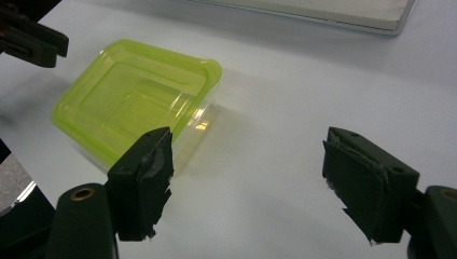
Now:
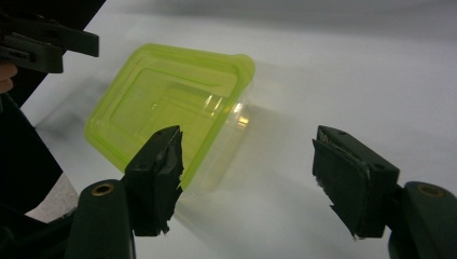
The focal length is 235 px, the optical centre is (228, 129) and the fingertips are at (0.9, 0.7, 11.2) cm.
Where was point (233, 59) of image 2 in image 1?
[203, 63]
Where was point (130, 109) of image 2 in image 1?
[103, 98]
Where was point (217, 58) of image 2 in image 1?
[188, 60]
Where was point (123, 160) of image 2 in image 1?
[93, 143]
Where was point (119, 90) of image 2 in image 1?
[90, 79]
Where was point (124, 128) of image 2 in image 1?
[95, 115]
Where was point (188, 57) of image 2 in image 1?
[162, 56]
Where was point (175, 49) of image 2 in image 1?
[150, 47]
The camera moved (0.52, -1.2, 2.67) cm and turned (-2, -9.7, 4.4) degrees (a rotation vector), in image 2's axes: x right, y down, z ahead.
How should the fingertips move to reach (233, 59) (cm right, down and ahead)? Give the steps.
Match in image 1: (203, 63)
Lens distortion: small
Corrected for the turn = (203, 63) rotated by (2, 9.7, -4.4) degrees = (237, 55)
Disparity in x = 237 - 233 = 4 px, too small to triangulate
Estimated depth ≈ 16.6 cm
Right of the camera = (x - centre x) * depth / focal length = (233 - 228) * 16.6 / 235 = 0.4 cm
Down from the camera = (y - centre y) * depth / focal length = (59 - 129) * 16.6 / 235 = -4.9 cm
From the fingertips = (right, down, depth) - fingertips = (0.4, -4.9, 16.6) - (0.9, 0.7, 11.2) = (-0.5, -5.6, 5.4) cm
Between the fingers? no
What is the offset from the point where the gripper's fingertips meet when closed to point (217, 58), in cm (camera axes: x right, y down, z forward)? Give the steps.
Match in image 1: (188, 60)
Lens distortion: small
Corrected for the turn = (188, 60) rotated by (2, 9.7, -4.4) degrees = (222, 54)
Disparity in x = 222 - 217 = 5 px, too small to triangulate
Estimated depth ≈ 17.4 cm
Right of the camera = (x - centre x) * depth / focal length = (217 - 228) * 17.4 / 235 = -0.8 cm
Down from the camera = (y - centre y) * depth / focal length = (58 - 129) * 17.4 / 235 = -5.3 cm
From the fingertips = (right, down, depth) - fingertips = (-0.8, -5.3, 17.4) - (0.9, 0.7, 11.2) = (-1.7, -6.0, 6.2) cm
Between the fingers? no
